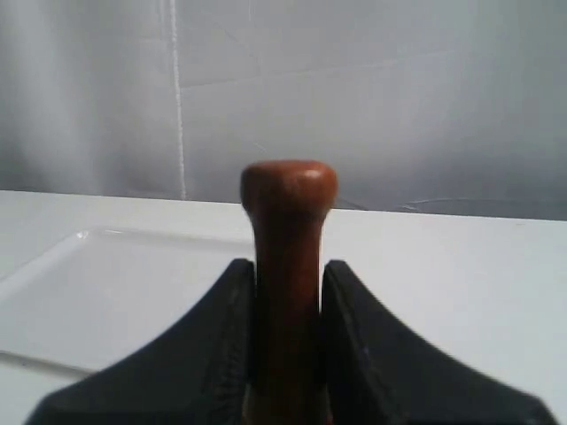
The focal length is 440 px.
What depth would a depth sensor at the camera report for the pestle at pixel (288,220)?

Around 0.106 m.

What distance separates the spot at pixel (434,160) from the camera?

I'd estimate 0.613 m.

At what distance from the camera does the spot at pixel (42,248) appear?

I'd say 0.454 m.

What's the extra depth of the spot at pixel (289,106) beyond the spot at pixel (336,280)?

Around 0.528 m deeper.

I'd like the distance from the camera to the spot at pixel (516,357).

Roughly 0.306 m.

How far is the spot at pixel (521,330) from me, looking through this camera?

I'd say 0.329 m.

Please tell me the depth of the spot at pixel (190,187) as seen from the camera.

The camera is 0.720 m from the spot at pixel (190,187).

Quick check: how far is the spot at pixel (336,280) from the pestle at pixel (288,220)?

Around 0.019 m.

